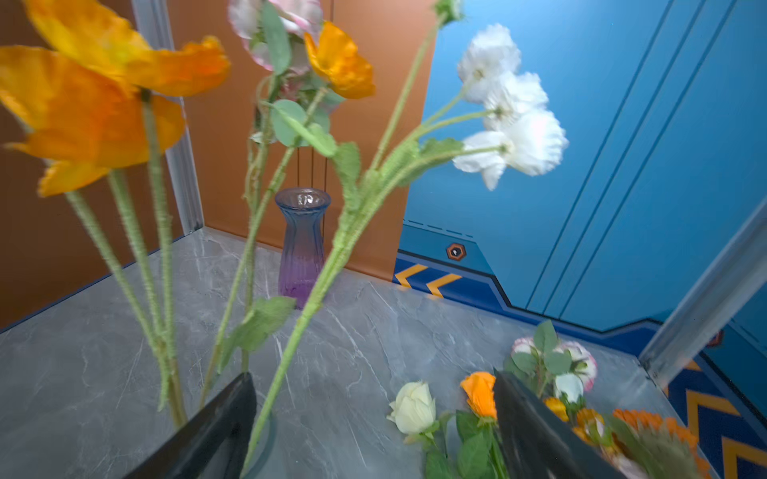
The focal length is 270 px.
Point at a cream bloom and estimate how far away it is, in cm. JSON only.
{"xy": [491, 57], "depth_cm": 20.1}
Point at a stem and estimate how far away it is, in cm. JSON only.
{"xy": [155, 152], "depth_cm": 11.6}
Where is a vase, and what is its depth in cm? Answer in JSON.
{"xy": [302, 233], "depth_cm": 50.2}
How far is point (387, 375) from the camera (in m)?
0.461
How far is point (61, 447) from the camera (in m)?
0.328
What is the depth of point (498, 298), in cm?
64.8
